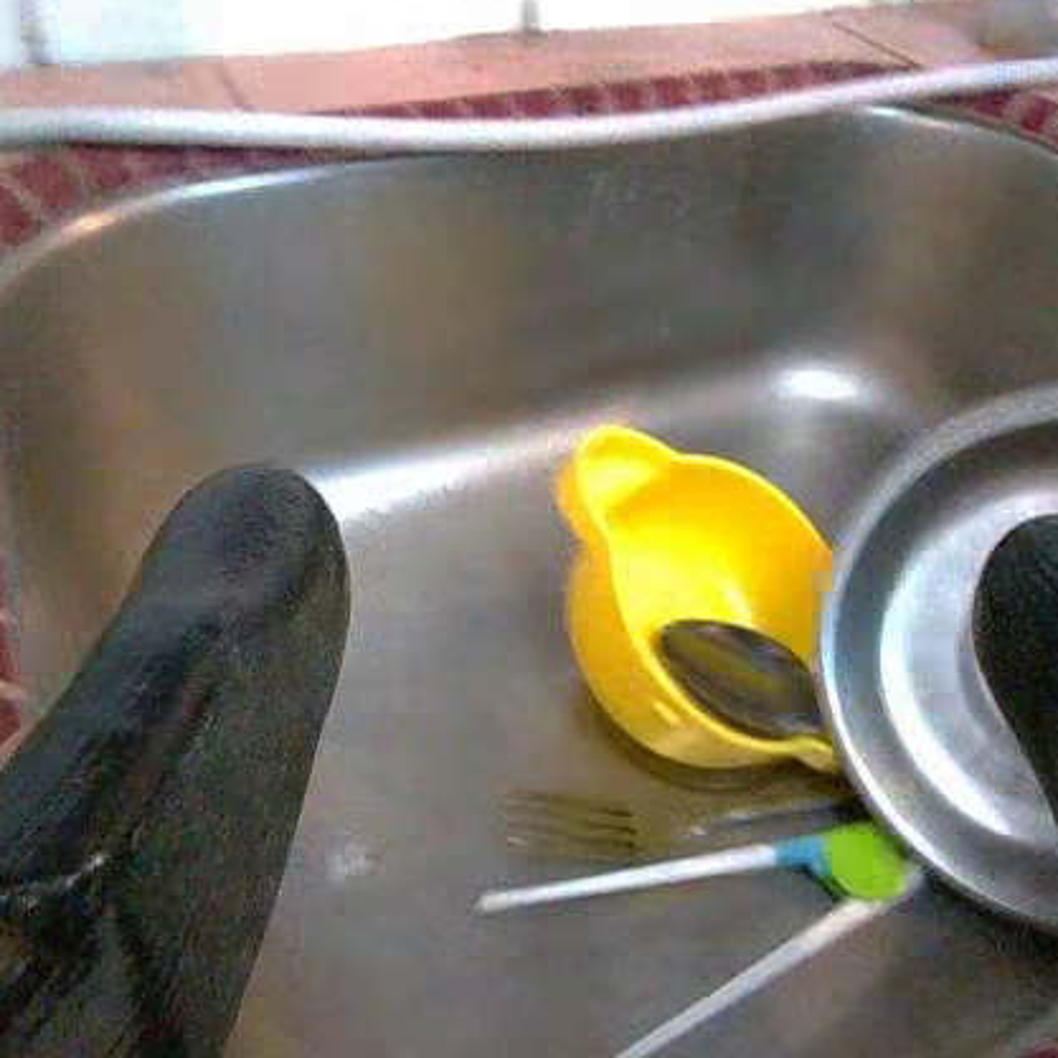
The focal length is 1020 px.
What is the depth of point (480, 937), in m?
0.309
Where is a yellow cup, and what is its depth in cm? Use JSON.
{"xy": [686, 536], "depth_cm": 37.7}
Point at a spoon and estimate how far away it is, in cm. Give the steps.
Location: (737, 673)
Opposite edges: (658, 636), (821, 717)
Span in the image = sqrt((821 - 658)^2 + (717 - 636)^2) = 182 px
True span ≈ 6.3 cm
Distance = focal length * true span / span in the image = 1020 * 6.3 / 182 = 35.3 cm
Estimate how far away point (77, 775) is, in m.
0.060
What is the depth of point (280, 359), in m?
0.383
